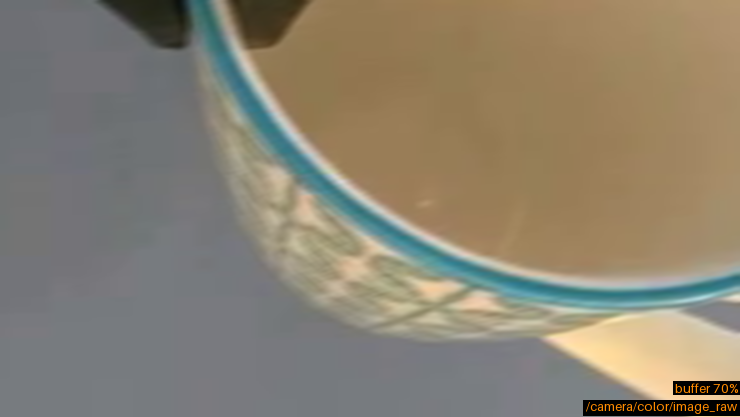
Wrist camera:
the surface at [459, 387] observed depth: 10.6 inches.
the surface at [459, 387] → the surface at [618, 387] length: 1.9 inches.
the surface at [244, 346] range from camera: 10.5 inches.
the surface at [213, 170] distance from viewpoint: 10.4 inches.
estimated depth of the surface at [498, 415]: 10.6 inches.
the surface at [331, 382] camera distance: 10.5 inches.
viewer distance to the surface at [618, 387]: 10.7 inches.
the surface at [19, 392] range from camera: 10.3 inches.
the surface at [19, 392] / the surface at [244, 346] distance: 2.9 inches.
